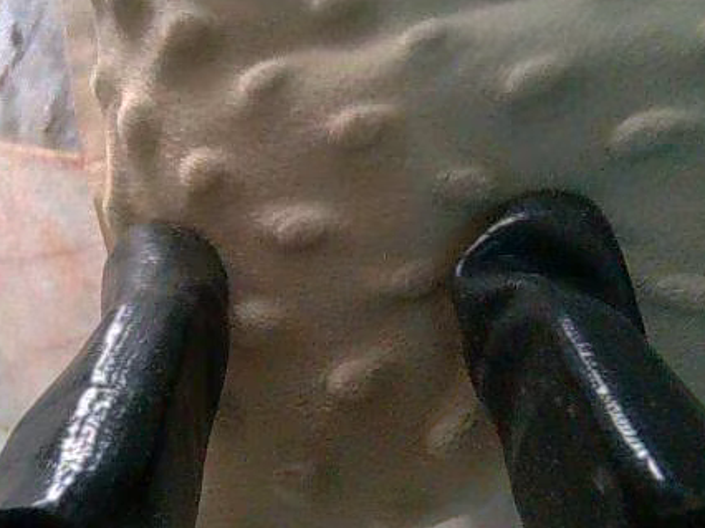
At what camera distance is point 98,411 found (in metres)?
0.060

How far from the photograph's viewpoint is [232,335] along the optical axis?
10.2 centimetres

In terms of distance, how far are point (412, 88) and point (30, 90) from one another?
1.582ft

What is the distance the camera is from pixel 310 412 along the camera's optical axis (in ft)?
0.338

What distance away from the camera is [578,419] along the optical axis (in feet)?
0.220

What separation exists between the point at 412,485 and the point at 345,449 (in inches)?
0.46

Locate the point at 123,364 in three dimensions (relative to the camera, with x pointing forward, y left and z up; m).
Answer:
(0.064, 0.022, -0.010)

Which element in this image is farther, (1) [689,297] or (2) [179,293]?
(1) [689,297]

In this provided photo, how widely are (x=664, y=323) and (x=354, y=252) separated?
4.5 cm

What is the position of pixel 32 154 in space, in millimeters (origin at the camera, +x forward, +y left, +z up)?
(487, 239, 81)

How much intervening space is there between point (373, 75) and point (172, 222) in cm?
3.9

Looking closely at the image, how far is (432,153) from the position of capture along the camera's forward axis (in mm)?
99

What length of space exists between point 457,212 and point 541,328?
27 millimetres

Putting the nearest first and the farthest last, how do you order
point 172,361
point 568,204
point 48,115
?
point 172,361 → point 568,204 → point 48,115

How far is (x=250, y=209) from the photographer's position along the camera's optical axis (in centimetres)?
10.3

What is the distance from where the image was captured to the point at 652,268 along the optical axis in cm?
10.0

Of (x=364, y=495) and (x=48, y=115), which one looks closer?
(x=364, y=495)

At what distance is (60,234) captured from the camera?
18.59 inches

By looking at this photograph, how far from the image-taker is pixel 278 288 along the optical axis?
0.333 feet

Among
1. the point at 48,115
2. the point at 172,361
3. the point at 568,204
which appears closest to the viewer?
the point at 172,361

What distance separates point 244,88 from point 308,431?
5.4 centimetres

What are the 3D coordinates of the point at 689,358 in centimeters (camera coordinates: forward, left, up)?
(10.1, -4.8, -1.4)

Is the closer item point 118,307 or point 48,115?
point 118,307
